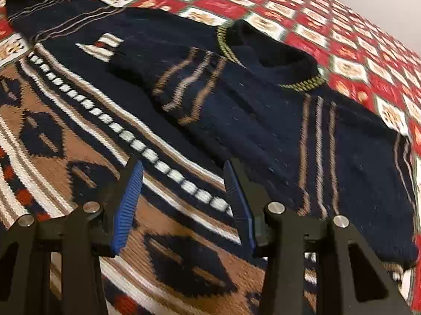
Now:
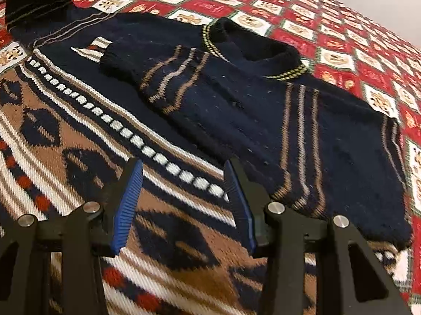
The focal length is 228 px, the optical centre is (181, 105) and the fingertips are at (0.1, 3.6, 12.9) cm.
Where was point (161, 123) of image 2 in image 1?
[176, 135]
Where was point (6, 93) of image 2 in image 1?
[4, 93]
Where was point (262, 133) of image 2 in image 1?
[281, 149]
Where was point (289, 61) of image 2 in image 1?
[305, 69]
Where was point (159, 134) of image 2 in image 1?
[174, 147]
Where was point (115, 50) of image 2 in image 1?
[124, 48]
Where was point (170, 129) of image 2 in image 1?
[186, 142]
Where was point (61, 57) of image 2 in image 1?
[66, 53]
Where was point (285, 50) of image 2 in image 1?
[303, 58]
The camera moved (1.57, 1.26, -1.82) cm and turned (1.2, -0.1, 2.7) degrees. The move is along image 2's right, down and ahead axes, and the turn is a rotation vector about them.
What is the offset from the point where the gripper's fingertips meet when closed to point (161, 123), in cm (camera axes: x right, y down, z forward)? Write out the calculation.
Same point in image 1: (176, 135)
Lens distortion: small
Corrected for the turn = (176, 135) rotated by (-1.2, 0.1, -2.7) degrees = (178, 140)
Disparity in x = 178 − 161 = 17 px
Pixels from centre = 178 − 181 = -3 px
Depth = (focal length × move right − pixels from centre × move ahead) ÷ disparity = (228 × 1.57 − (-3) × (-1.82)) ÷ 17 = (357.96 − 5.46) ÷ 17 = 352.5 ÷ 17 = 20.7 cm
Right of the camera = (x − centre x) × depth ÷ focal length = (161 − 181) × 20.7 ÷ 228 = -1.8 cm
Down from the camera = (y − centre y) × depth ÷ focal length = (123 − 105) × 20.7 ÷ 228 = 1.6 cm
From the fingertips = (right, down, depth) − fingertips = (-1.8, 1.6, 20.7) − (0.1, 3.6, 12.9) = (-1.9, -2.0, 7.8) cm
Is that point where the fingertips would close? no
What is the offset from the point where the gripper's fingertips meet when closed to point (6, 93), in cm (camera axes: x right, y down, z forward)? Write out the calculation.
Same point in image 1: (4, 93)
Lens distortion: too large to triangulate
Estimated depth ≈ 20.7 cm
Right of the camera ≈ -20.3 cm
Down from the camera ≈ -1.3 cm
From the fingertips = (right, down, depth) − fingertips = (-20.3, -1.3, 20.7) − (0.1, 3.6, 12.9) = (-20.4, -4.9, 7.8) cm
Is that point where the fingertips would close? no
